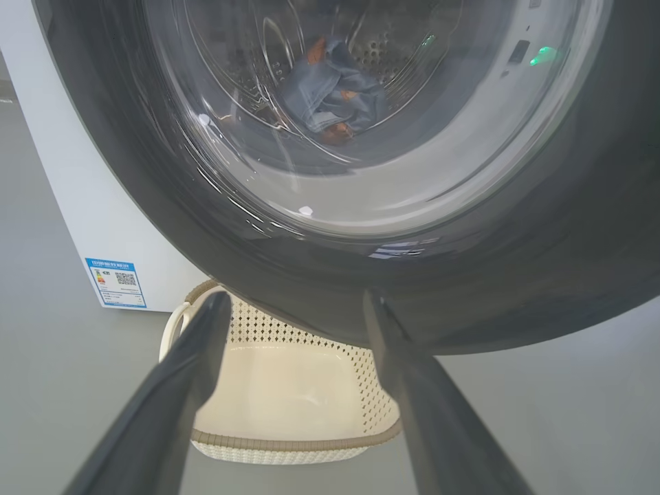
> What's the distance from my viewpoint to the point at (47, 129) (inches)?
I'd estimate 11.9 in.
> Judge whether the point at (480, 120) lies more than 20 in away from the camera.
no
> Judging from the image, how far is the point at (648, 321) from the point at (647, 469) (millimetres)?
They're about 385 mm apart.
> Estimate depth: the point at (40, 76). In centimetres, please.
Roughly 27.2 cm from the viewpoint.
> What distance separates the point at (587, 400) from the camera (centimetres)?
The point at (587, 400) sits about 57.1 cm away.
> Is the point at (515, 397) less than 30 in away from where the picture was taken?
yes
